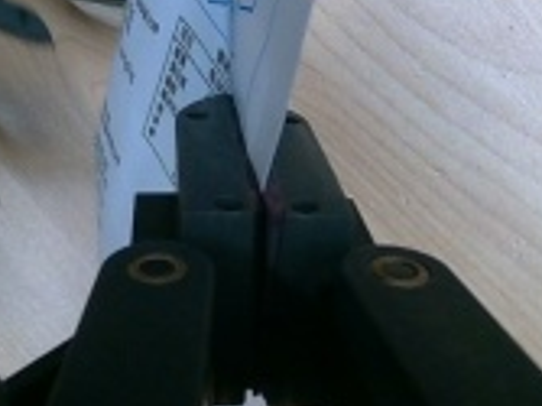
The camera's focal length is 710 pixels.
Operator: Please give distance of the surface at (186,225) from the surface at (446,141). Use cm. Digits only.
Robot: 20.5
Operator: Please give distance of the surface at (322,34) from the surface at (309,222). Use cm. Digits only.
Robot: 19.2
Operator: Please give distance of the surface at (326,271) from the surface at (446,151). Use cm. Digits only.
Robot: 19.9
